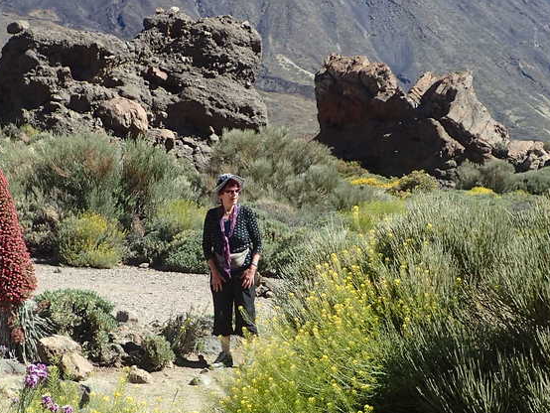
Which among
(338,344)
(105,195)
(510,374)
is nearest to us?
(510,374)

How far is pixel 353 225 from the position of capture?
12.7 metres

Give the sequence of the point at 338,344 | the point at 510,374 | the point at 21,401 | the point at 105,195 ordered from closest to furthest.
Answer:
the point at 21,401 < the point at 510,374 < the point at 338,344 < the point at 105,195

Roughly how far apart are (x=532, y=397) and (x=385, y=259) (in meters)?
3.05

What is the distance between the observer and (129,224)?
41.5ft

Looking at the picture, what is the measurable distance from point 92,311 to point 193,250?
15.6 feet

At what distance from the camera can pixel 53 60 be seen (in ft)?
74.2

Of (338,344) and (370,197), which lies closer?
(338,344)

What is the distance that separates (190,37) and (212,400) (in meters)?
20.3

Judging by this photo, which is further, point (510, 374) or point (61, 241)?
point (61, 241)

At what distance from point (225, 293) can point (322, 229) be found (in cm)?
459

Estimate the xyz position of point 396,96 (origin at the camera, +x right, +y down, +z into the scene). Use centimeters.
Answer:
(400, -361, 2693)

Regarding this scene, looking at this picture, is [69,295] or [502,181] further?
[502,181]

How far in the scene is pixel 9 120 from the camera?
23.0m

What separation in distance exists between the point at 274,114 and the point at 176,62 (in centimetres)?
4620

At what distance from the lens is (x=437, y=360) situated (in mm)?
4126

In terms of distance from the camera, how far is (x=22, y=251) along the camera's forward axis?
5.82m

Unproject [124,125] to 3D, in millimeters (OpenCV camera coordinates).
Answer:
(-3966, -2118, 20664)

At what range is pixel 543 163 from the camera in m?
29.1

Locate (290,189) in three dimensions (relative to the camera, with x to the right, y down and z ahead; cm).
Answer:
(33, -38, 1774)

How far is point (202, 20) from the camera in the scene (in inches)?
988

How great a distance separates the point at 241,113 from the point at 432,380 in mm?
19524

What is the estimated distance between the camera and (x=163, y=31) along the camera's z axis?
24.5m
